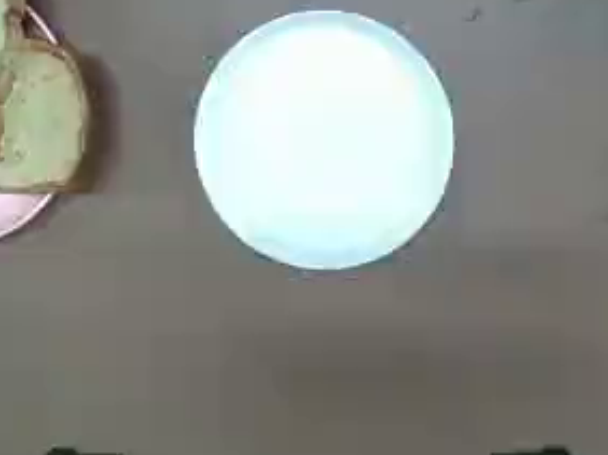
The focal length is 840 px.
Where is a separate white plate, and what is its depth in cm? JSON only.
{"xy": [322, 119], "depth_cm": 59.2}
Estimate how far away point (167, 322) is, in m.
0.636
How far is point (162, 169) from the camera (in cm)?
61.9
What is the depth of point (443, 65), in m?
0.604
